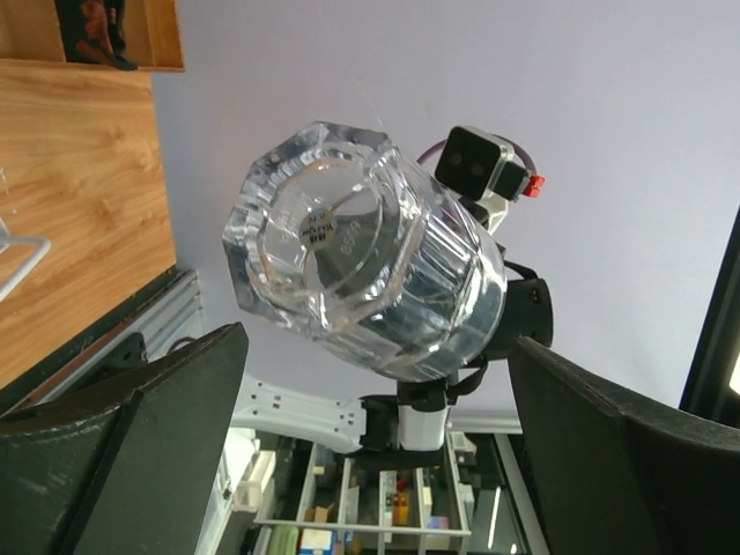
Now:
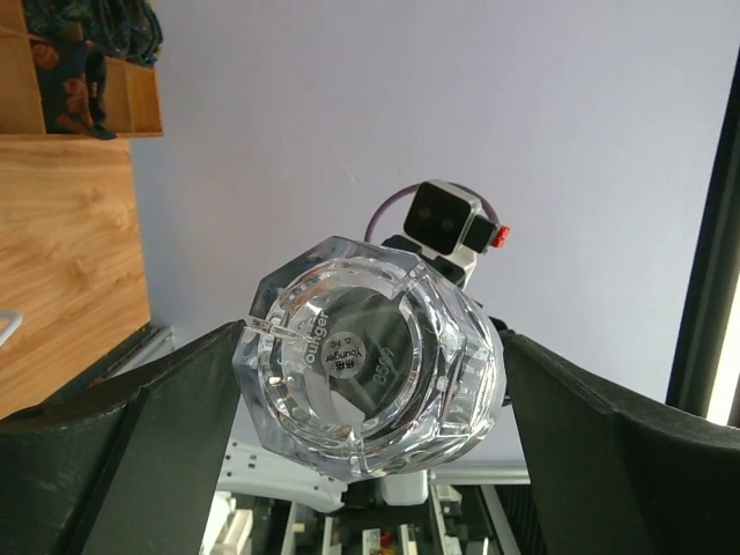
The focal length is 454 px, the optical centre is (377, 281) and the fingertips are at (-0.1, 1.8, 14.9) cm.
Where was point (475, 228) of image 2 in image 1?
[506, 174]
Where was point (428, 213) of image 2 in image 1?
[459, 159]
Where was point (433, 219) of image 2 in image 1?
[463, 164]
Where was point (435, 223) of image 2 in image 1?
[465, 169]
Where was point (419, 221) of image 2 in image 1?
[450, 167]
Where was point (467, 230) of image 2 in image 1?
[498, 176]
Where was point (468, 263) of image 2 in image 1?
[498, 210]
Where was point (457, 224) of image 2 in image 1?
[486, 170]
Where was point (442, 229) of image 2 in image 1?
[471, 175]
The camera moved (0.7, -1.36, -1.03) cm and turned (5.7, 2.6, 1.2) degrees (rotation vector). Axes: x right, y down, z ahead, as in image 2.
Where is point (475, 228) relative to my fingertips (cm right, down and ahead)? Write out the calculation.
Match in image 1: (506, 174)
Lens distortion: small
With the camera's turn undone = (506, 174) rotated by (-5.7, -2.6, -1.2) degrees = (480, 219)
Disparity in y = 219 − 228 = -9 px, too small to triangulate
Depth ≈ 30.8 cm
Right of the camera = (x − centre x) × depth ÷ focal length = (475 − 377) × 30.8 ÷ 454 = 6.6 cm
Down from the camera = (y − centre y) × depth ÷ focal length = (228 − 281) × 30.8 ÷ 454 = -3.6 cm
From the fingertips = (right, down, depth) − fingertips = (6.6, -3.6, 30.8) − (-0.1, 1.8, 14.9) = (6.7, -5.4, 15.9) cm
If I closed now, would that point be between the fingertips? no
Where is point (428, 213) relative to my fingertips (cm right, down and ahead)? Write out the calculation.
Match in image 1: (459, 159)
Lens distortion: small
With the camera's turn undone = (459, 159) rotated by (-5.7, -2.6, -1.2) degrees = (434, 206)
Disparity in y = 206 − 213 = -7 px, too small to triangulate
Depth ≈ 31.2 cm
Right of the camera = (x − centre x) × depth ÷ focal length = (428 − 377) × 31.2 ÷ 454 = 3.5 cm
Down from the camera = (y − centre y) × depth ÷ focal length = (213 − 281) × 31.2 ÷ 454 = -4.7 cm
From the fingertips = (right, down, depth) − fingertips = (3.5, -4.7, 31.2) − (-0.1, 1.8, 14.9) = (3.6, -6.5, 16.3) cm
If I closed now, would that point be between the fingertips? no
